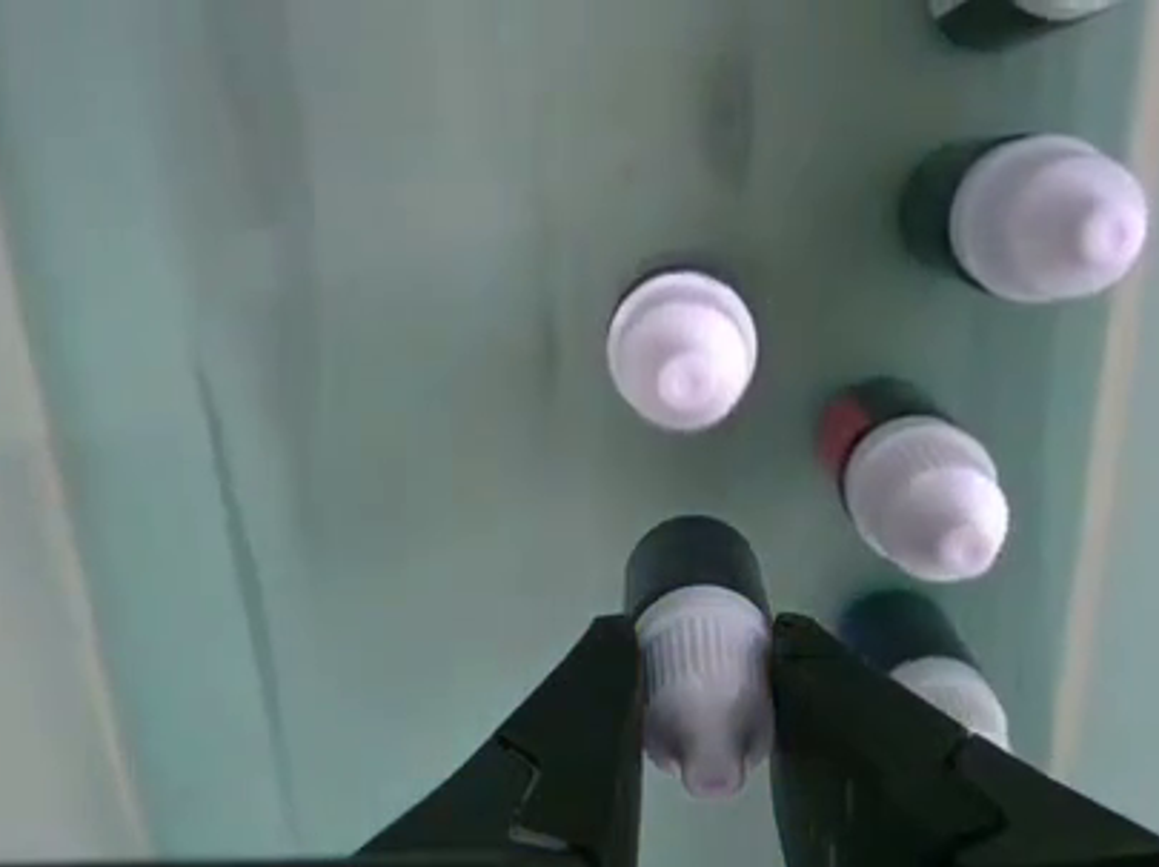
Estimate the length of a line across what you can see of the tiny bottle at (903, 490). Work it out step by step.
True size: about 1.7 cm
Opposite edges: (861, 533), (962, 432)
Size in the image = sqrt((962 - 861)^2 + (533 - 432)^2) = 143 px
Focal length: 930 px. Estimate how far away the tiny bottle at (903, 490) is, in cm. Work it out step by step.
Distance = focal length * true size / size in the image = 930 * 1.7 / 143 = 11.1 cm
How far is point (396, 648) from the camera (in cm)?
16.0
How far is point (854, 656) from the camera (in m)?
0.09
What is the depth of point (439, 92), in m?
0.13
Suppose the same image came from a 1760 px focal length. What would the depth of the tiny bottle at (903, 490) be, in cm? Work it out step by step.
Distance = focal length * true size / size in the image = 1760 * 1.7 / 143 = 20.9 cm
